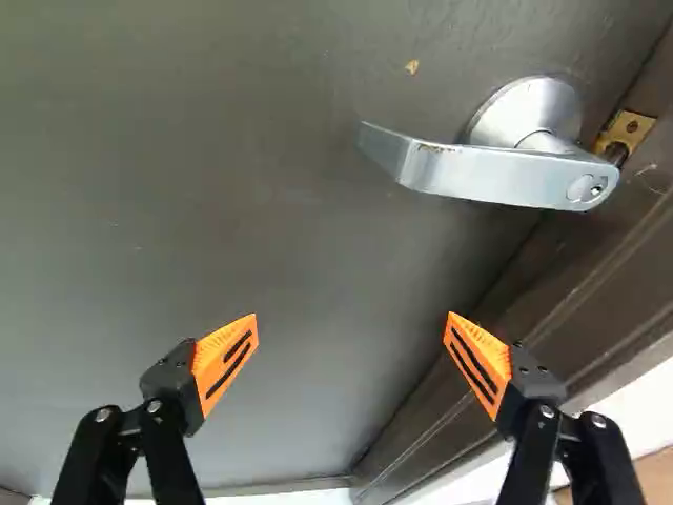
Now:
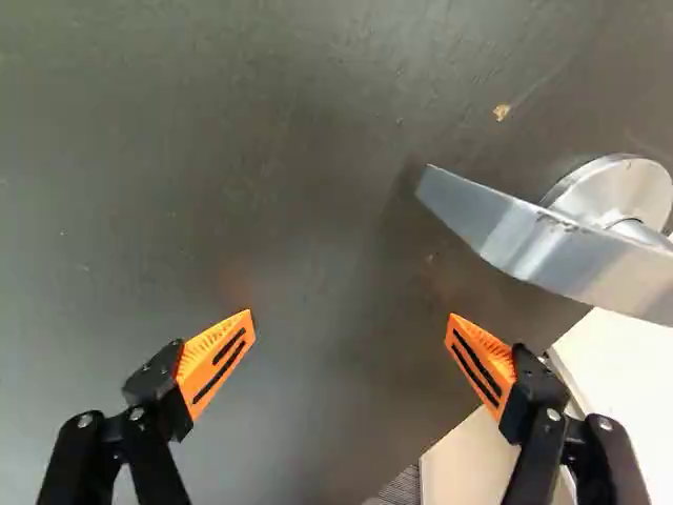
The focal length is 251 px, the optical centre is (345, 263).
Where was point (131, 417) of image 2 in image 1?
on the gripper
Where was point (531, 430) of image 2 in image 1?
on the gripper
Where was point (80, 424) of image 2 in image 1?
on the gripper
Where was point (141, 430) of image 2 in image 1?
on the gripper
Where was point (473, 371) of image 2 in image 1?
on the gripper
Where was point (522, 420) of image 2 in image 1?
on the gripper
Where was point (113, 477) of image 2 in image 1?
on the gripper
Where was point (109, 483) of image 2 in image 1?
on the gripper
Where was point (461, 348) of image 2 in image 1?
on the gripper
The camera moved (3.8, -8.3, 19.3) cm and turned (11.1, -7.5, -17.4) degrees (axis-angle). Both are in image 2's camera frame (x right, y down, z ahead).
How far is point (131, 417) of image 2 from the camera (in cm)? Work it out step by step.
Match in image 1: it moves with the camera, so can't triangulate
Depth by eye ≈ 9.8 cm
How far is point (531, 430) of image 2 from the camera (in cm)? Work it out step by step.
Match in image 1: it moves with the camera, so can't triangulate
Depth by eye ≈ 9.5 cm
